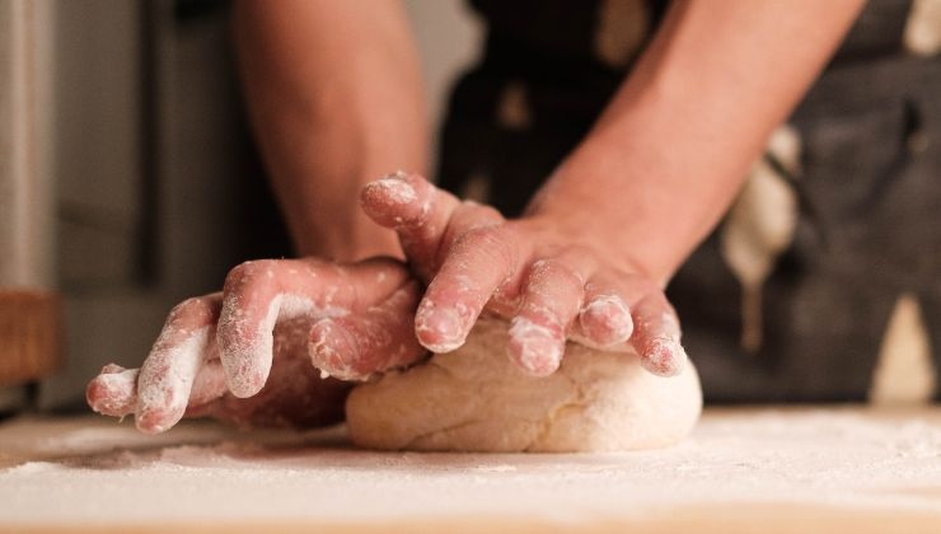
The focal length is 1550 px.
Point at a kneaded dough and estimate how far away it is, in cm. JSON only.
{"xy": [524, 402], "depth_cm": 54.4}
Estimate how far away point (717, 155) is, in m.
0.603
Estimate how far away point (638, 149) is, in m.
0.592
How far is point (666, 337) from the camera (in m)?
0.498
